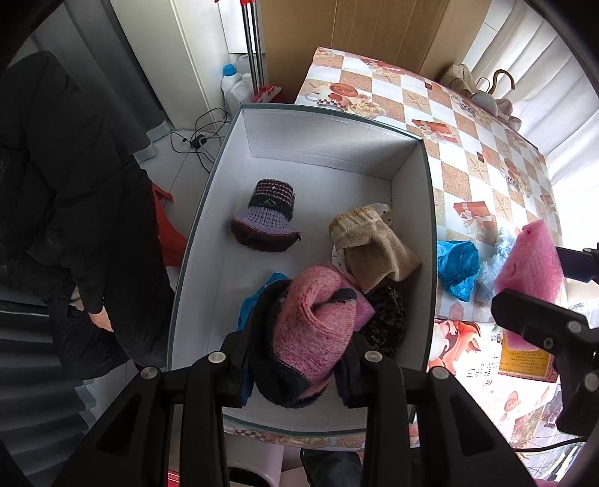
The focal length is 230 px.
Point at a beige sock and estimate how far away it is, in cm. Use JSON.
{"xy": [374, 247], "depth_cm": 18.8}
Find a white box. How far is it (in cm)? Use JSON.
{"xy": [322, 150], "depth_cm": 26.1}
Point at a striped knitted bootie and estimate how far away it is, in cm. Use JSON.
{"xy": [268, 215], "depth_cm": 22.5}
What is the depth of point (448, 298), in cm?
25.7
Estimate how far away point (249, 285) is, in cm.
25.3
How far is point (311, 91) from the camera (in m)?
0.332
